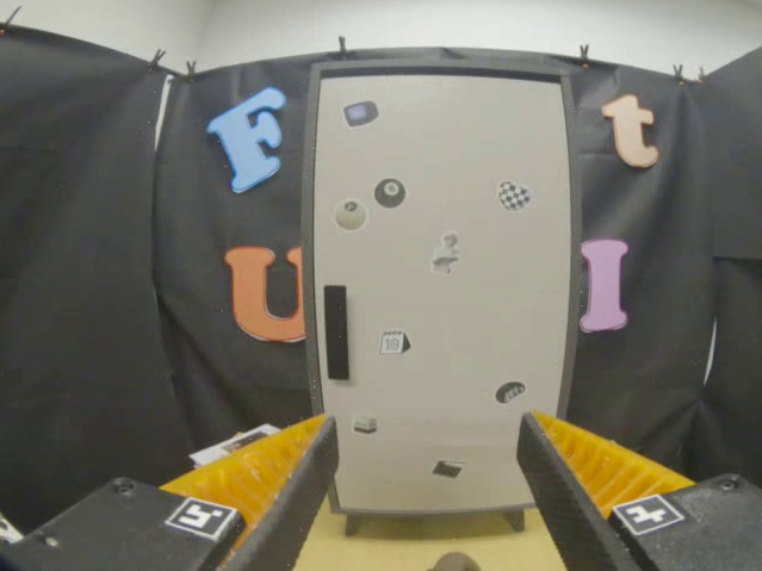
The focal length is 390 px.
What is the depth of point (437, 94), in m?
0.503
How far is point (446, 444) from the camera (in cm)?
56.3
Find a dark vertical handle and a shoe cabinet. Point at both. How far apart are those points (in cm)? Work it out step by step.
Dark vertical handle: at (335, 333), depth: about 52.9 cm
Shoe cabinet: at (443, 289), depth: about 52.9 cm
Gap in the image plane: about 16.4 cm
Depth gap = 52.9 - 52.9 = 0.0 cm
Straight-line distance = sqrt(gap in the image plane^2 + depth gap^2) = sqrt(16.4^2 + 0.0^2) = 16.4 cm
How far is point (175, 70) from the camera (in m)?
1.046
